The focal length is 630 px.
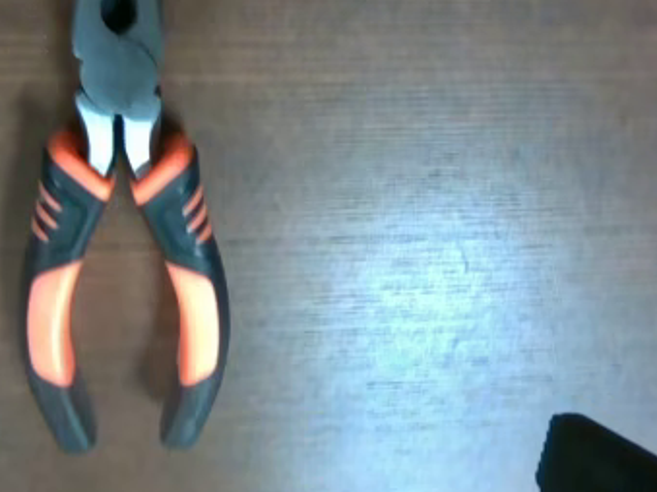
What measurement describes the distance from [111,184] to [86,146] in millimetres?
11

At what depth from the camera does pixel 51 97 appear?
0.14 meters

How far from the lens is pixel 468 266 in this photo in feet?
0.62

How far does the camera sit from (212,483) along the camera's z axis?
0.21 meters

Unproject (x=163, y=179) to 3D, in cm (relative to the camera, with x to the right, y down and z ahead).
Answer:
(-3.7, -1.5, 13.7)

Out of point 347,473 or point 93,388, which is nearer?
point 93,388

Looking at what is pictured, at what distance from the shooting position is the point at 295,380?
7.71 inches

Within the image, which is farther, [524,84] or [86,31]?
[524,84]

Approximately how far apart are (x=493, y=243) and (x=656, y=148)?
0.165ft

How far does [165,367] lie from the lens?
18.2 centimetres

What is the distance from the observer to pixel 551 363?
21.7 cm

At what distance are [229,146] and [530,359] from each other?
0.12 metres

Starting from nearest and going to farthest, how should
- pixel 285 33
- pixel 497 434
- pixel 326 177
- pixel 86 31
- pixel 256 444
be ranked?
1. pixel 86 31
2. pixel 285 33
3. pixel 326 177
4. pixel 256 444
5. pixel 497 434

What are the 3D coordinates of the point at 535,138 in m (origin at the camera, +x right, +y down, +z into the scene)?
(0.054, -0.029, 0.175)

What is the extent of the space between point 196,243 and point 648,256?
138 millimetres

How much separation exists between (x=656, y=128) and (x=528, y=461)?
0.403ft

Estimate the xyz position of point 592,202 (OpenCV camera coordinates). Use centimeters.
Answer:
(7.3, -1.3, 18.9)

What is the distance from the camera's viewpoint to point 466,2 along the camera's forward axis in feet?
0.50

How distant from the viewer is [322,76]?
15.2 centimetres

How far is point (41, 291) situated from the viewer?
142 mm

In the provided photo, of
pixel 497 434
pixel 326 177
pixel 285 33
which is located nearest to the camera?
pixel 285 33

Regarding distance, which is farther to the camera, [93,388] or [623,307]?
[623,307]

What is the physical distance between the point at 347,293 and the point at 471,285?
3.7 cm
